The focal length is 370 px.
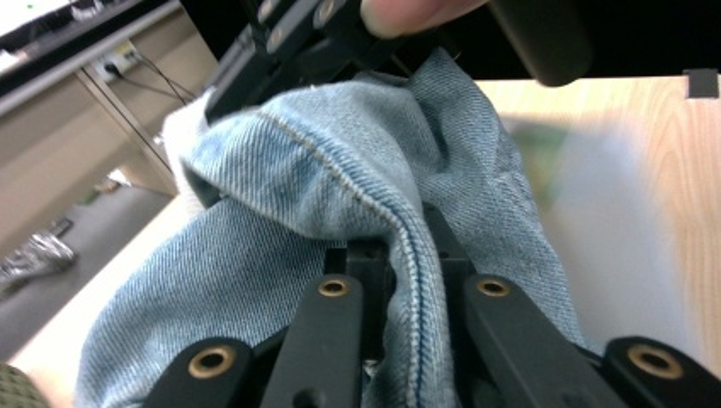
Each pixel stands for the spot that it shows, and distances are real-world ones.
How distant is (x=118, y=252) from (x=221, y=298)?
182.1 cm

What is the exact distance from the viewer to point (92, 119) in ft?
4.33

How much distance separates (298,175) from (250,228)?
0.02 meters

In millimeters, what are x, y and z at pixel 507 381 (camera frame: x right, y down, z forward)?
(22, 27, 55)

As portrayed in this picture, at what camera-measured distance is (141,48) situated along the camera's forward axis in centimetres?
140.6

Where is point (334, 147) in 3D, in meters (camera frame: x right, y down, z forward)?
(-0.006, -0.014, 0.090)

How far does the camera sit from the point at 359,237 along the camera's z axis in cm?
9.2

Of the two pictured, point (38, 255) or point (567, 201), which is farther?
point (38, 255)

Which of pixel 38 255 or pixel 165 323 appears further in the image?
pixel 38 255

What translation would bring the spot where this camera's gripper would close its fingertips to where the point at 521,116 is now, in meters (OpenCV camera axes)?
(0.169, -0.103, 0.293)

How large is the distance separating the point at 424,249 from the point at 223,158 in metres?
0.05

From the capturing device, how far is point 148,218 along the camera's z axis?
171.7 cm

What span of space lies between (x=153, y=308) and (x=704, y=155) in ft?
1.31

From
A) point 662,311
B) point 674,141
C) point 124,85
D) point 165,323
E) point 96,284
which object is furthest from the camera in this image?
point 124,85

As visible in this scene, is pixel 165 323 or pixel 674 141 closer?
pixel 165 323

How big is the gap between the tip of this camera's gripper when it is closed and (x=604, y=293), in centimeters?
21.4

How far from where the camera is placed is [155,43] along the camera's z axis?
4.735 ft

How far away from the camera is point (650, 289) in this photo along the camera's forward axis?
9.44 inches

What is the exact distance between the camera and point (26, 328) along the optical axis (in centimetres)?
142.2

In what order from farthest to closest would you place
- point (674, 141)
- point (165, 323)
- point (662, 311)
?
1. point (674, 141)
2. point (662, 311)
3. point (165, 323)

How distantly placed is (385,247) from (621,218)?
0.902 feet

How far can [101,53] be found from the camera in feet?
4.24

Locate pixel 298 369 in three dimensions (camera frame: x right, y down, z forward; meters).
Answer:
(-0.009, 0.024, 0.053)

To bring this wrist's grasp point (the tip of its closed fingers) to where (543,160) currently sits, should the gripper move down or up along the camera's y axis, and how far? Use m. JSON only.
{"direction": "up", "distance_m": 0.047}

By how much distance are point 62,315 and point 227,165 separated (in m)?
0.46

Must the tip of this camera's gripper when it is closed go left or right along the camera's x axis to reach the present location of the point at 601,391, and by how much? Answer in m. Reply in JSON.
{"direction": "right", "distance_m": 0.021}

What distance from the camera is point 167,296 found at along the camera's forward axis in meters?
0.10
